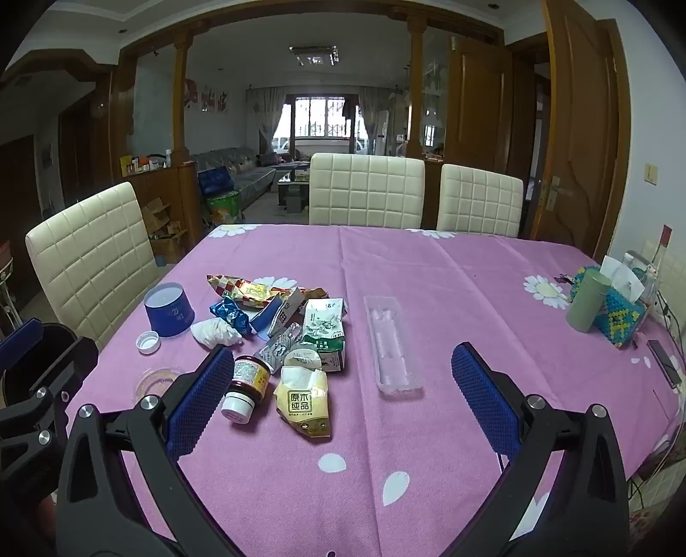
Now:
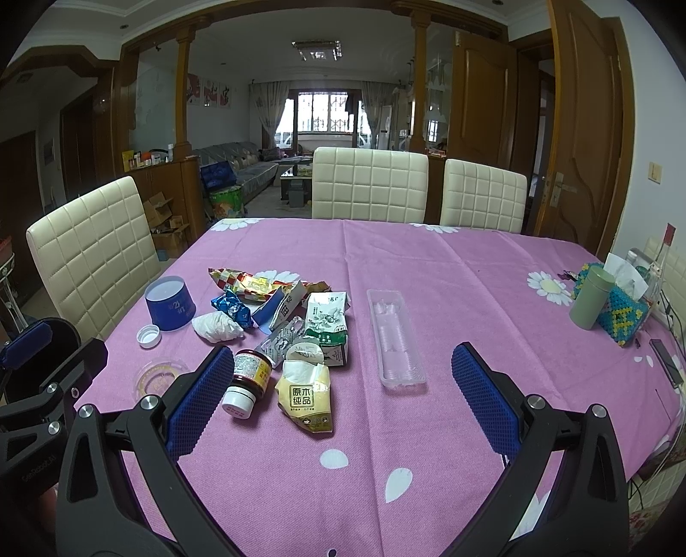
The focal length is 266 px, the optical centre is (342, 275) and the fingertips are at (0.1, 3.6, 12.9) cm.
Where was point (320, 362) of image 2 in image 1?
[318, 368]
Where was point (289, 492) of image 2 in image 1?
[288, 495]
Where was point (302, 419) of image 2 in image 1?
[300, 424]
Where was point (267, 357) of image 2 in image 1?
[266, 363]
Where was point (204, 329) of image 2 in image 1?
[203, 336]
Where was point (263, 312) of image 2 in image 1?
[262, 318]
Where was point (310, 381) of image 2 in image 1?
[308, 387]
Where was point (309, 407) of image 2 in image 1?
[307, 413]
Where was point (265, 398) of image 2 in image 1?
[264, 404]
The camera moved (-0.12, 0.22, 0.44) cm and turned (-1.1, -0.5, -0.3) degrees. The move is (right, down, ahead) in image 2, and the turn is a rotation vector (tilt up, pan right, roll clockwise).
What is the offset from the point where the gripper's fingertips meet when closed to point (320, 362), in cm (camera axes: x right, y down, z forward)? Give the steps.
Match in image 1: (318, 368)
Lens distortion: small
With the camera's turn undone = (318, 368) rotated by (1.1, 0.5, 0.3) degrees = (320, 362)
Shift in x = 320 − 320 = 0 px, too small to triangulate
Estimated depth ≈ 26.5 cm
Right of the camera ≈ -2.2 cm
Down from the camera ≈ 9.0 cm
Offset = (right, down, depth) − fingertips = (-2.2, 9.0, 26.5) − (0.1, 3.6, 12.9) = (-2.3, 5.4, 13.6) cm
Between the fingers? no
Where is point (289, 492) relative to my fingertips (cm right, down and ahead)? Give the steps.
Match in image 1: (288, 495)
Lens distortion: too large to triangulate
Estimated depth ≈ 16.8 cm
Right of the camera ≈ -4.5 cm
Down from the camera ≈ 18.7 cm
Offset = (right, down, depth) − fingertips = (-4.5, 18.7, 16.8) − (0.1, 3.6, 12.9) = (-4.6, 15.1, 3.9) cm
Between the fingers? no
